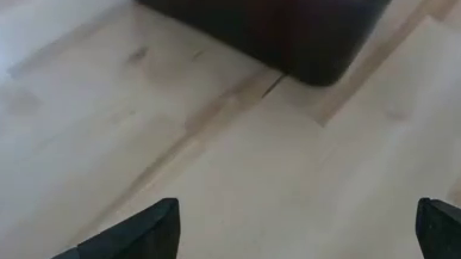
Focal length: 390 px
The remaining forward travel before the fingers are even with the red-pepper basket near 237,0 is 155 mm.
Centering the tool tip on the red-pepper basket near 237,0 calls for a sideways translation of 28 mm left.
